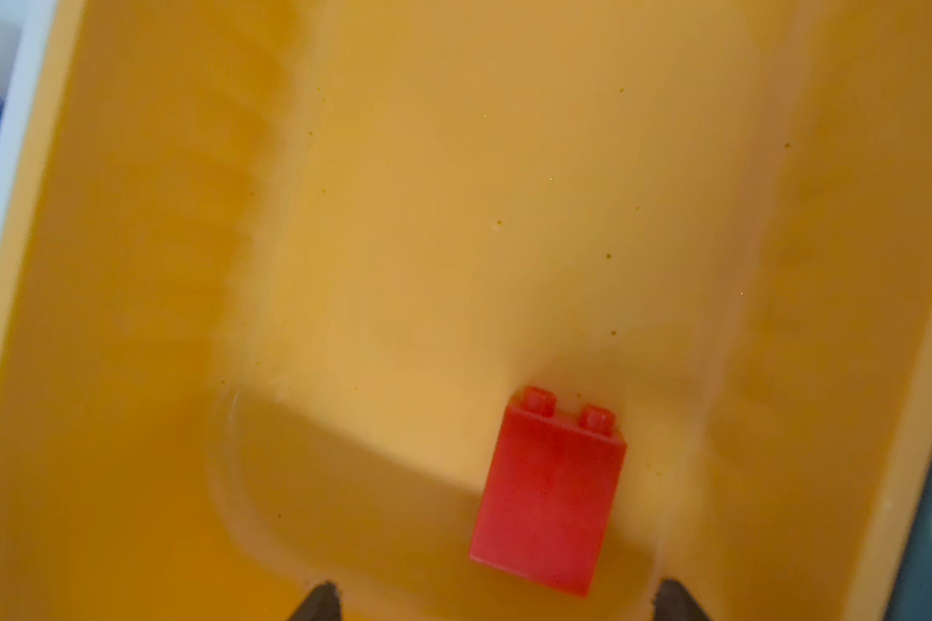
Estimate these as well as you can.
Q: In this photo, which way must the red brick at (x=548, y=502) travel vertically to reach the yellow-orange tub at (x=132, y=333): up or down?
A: up
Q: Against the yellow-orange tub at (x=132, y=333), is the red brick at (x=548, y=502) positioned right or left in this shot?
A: right
